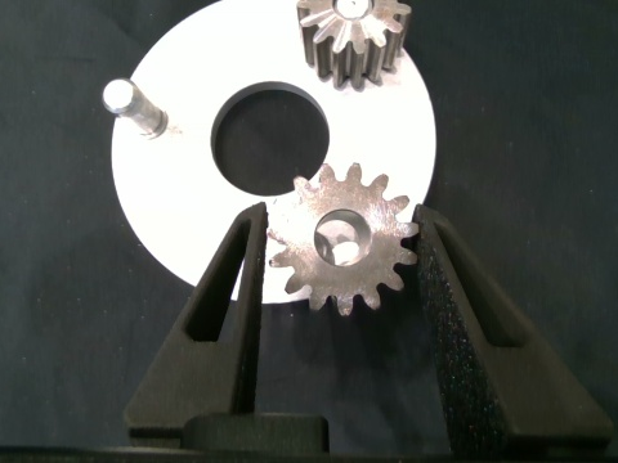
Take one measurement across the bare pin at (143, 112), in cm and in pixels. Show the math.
Physical size ≈ 3.0 cm
Edges: (106, 85), (165, 129)
Apparent size = √((165 - 106)² + (129 - 85)²) = 74 px
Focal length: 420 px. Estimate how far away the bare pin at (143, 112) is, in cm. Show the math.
Depth = focal length × physical size / apparent size = 420 × 3.0 / 74 = 17.0 cm
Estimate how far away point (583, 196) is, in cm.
17.5
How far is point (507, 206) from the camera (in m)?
0.176
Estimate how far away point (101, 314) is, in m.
0.177
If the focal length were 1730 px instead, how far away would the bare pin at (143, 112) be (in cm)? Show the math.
Depth = focal length × physical size / apparent size = 1730 × 3.0 / 74 = 70.1 cm
